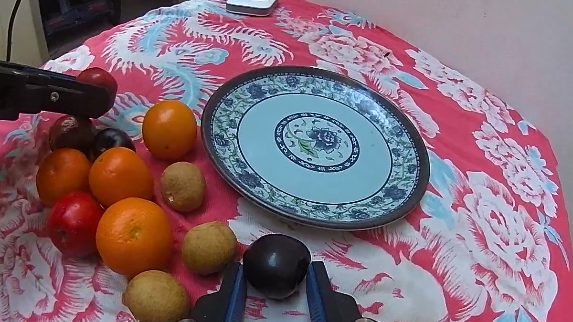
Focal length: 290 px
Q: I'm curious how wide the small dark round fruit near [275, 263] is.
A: 2.5 centimetres
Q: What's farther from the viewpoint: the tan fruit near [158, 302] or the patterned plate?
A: The patterned plate
